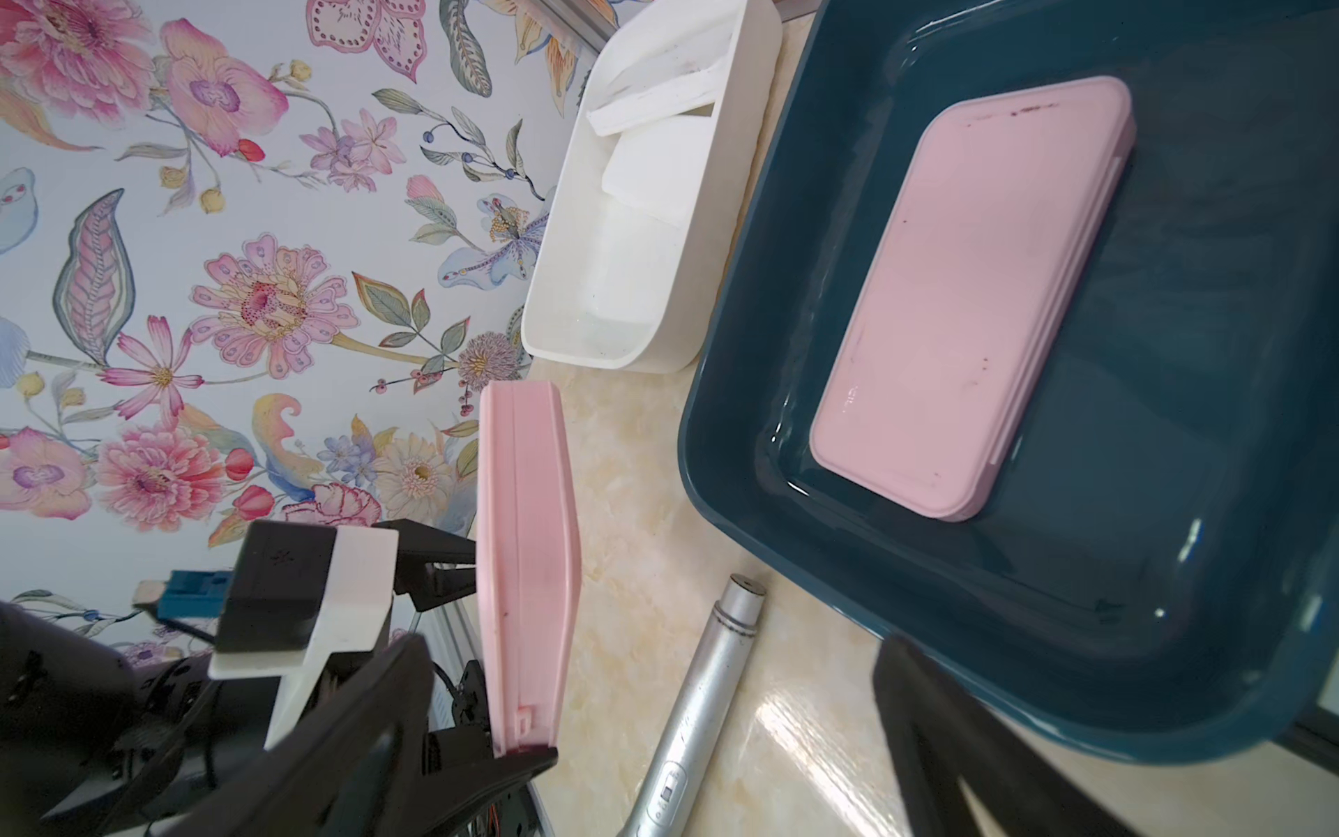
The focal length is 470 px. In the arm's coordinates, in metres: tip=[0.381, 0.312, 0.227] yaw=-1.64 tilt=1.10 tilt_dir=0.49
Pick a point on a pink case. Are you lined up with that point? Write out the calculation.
Pink case: pixel (1020, 158)
Where the gripper would land if it went straight down: (961, 637)
Error right in the image ≈ 0.079 m
Error up in the image ≈ 0.195 m
Image right, in the arm's axes = (cos(yaw), sin(yaw)) = (cos(-1.64), sin(-1.64)) = (-0.069, -0.998)
Image up, in the arm's axes = (-sin(yaw), cos(yaw)) = (0.998, -0.069)
Move = error right × image right + error up × image up = 0.079 × (-0.069, -0.998) + 0.195 × (0.998, -0.069) = (0.189, -0.092) m
New position = tip + move = (0.381, 0.312) + (0.189, -0.092) = (0.570, 0.220) m
Distance to move = √(0.189² + (-0.092)²) = 0.210 m
Lined up (within 0.02 m)? 0.210 ≥ 0.02, so no
